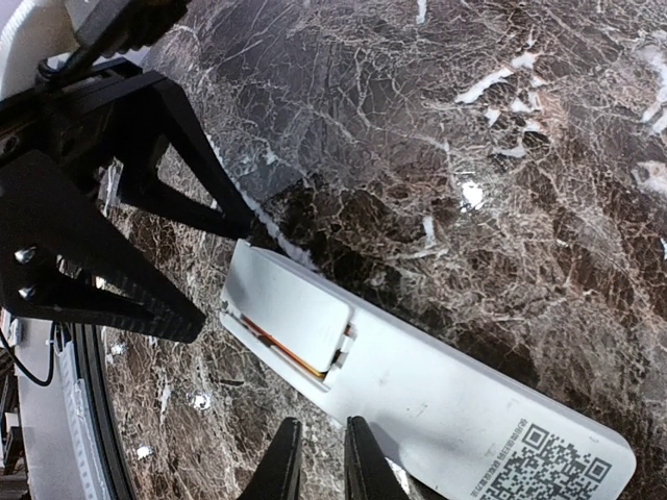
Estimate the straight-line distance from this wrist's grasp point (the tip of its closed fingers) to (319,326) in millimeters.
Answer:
33

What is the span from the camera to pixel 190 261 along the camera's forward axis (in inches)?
7.81

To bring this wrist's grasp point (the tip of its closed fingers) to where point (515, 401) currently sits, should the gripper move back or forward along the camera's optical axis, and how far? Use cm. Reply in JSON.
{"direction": "back", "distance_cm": 2.0}

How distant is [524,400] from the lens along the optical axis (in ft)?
0.24

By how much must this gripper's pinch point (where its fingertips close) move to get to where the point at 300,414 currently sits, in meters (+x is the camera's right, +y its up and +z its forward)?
(-0.010, -0.013, 0.039)

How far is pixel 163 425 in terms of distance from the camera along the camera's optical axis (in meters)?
0.18

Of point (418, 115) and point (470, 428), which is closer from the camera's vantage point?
point (470, 428)

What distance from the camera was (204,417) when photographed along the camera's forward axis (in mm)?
164

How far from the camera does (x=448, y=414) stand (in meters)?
0.08

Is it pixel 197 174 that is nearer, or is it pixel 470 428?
pixel 470 428

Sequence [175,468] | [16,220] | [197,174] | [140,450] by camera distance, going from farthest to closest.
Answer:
[140,450] > [175,468] > [197,174] > [16,220]

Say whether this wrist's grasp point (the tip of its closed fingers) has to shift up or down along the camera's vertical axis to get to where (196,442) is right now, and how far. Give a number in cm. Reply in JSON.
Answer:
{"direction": "down", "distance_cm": 5.0}

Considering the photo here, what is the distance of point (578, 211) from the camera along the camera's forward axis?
0.299 ft

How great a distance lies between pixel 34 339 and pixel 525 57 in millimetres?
654

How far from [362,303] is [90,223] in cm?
8.4

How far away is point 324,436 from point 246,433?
84 millimetres

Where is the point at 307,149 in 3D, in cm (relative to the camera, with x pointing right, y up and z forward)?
(-0.7, 4.8, 16.4)

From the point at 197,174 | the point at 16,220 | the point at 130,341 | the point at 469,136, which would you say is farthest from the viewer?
the point at 130,341

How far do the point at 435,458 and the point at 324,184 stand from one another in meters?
0.11

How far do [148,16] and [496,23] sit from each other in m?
0.14

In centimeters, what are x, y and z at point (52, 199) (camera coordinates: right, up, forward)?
(-7.2, 1.4, 7.6)

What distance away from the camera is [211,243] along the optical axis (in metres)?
0.19

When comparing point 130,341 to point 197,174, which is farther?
point 130,341

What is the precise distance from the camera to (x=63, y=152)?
0.10 m

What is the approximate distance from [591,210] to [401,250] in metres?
0.07

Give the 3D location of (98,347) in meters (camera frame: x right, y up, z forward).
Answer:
(-0.195, -0.084, 0.261)

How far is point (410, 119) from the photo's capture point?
135 mm
